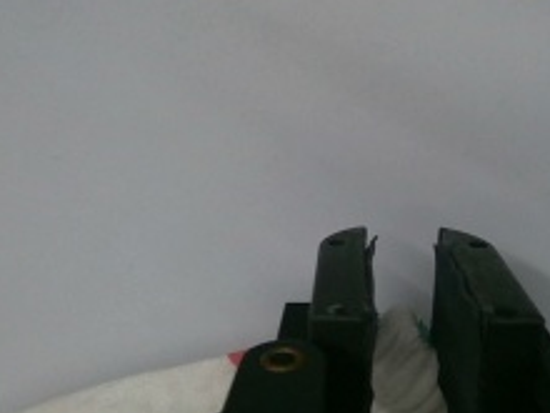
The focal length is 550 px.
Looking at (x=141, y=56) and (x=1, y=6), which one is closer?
(x=141, y=56)

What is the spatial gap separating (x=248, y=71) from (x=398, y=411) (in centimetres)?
11.5

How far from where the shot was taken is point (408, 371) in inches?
3.32

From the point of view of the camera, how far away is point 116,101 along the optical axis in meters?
0.173

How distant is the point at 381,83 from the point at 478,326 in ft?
0.326

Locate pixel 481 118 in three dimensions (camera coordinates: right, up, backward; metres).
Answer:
(0.054, 0.023, -0.138)

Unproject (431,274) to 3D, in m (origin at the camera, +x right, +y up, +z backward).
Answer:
(0.036, -0.015, -0.119)

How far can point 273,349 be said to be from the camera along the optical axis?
0.068 m

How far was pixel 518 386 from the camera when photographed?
0.064 meters

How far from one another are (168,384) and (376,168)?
7.4 cm

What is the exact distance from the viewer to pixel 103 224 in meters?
0.149

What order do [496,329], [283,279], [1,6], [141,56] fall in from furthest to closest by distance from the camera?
1. [1,6]
2. [141,56]
3. [283,279]
4. [496,329]

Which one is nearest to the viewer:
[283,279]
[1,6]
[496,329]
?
[496,329]

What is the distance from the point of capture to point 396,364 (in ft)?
0.281

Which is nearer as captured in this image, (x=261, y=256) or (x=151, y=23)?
(x=261, y=256)

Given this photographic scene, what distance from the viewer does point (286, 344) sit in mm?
68

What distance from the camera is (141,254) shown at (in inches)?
5.57

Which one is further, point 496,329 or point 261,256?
point 261,256

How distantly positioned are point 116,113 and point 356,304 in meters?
0.120

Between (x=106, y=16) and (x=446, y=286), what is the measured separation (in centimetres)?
16.0

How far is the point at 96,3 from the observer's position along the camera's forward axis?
200 mm

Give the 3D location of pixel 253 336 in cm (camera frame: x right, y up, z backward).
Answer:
(-0.4, -2.9, -12.2)
